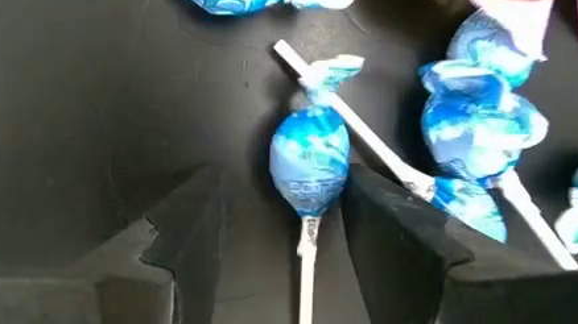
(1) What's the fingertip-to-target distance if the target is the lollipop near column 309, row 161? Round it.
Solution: 2cm.
